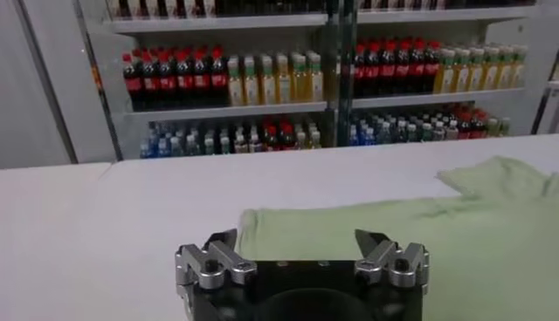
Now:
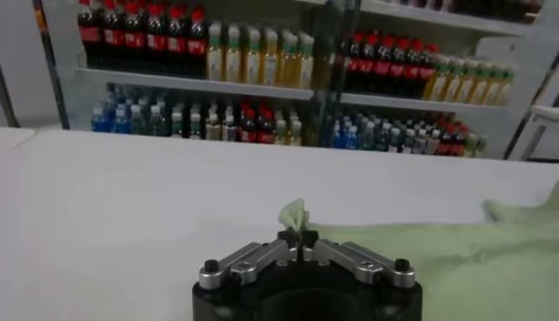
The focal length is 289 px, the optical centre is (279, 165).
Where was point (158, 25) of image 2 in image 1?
[186, 67]
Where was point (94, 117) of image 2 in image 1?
[142, 152]
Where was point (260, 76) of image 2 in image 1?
[277, 96]
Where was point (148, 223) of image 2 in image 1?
[197, 214]
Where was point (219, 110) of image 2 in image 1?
[245, 131]
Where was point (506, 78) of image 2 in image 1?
[517, 60]
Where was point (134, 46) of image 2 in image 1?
[168, 88]
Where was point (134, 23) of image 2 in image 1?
[167, 69]
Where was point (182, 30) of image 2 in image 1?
[205, 68]
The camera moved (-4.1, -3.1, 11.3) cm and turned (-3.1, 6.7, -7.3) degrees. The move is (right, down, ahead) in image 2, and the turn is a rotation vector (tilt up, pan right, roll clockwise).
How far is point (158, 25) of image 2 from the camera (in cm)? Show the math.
In image 1: (186, 67)
Lens distortion: small
With the camera's turn undone = (186, 67) rotated by (3.1, -6.7, 7.3) degrees = (160, 30)
Disparity in y = 30 − 25 = 5 px, too small to triangulate
Depth by eye ≈ 100.9 cm
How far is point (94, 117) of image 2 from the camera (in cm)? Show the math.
In image 1: (142, 152)
Lens distortion: small
With the camera's turn undone = (142, 152) rotated by (3.1, -6.7, 7.3) degrees = (101, 114)
Disparity in x = 101 − 94 = 7 px, too small to triangulate
Depth by eye ≈ 110.5 cm
